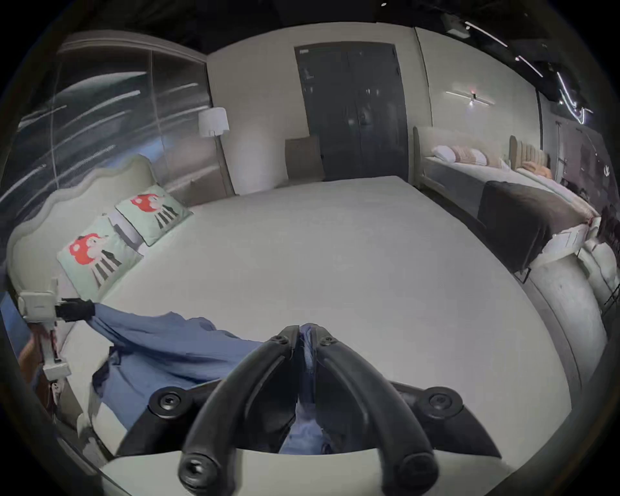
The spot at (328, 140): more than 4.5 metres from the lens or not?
No.
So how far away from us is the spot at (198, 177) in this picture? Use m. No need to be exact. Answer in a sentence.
The camera is separated from the spot at (198, 177) by 1.9 metres.
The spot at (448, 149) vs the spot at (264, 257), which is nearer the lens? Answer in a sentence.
In the depth comparison of the spot at (448, 149) and the spot at (264, 257), the closer one is the spot at (264, 257).
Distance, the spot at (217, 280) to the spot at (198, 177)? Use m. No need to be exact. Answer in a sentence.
The straight-line distance between the spot at (217, 280) and the spot at (198, 177) is 2.1 metres.
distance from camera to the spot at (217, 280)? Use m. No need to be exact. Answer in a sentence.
The distance from the camera to the spot at (217, 280) is 0.5 metres.
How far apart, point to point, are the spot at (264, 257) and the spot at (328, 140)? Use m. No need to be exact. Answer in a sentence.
The distance of the spot at (264, 257) from the spot at (328, 140) is about 2.4 metres.
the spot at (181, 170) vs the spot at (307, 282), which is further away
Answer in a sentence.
Of the spot at (181, 170) and the spot at (307, 282), the one sitting further away is the spot at (181, 170).
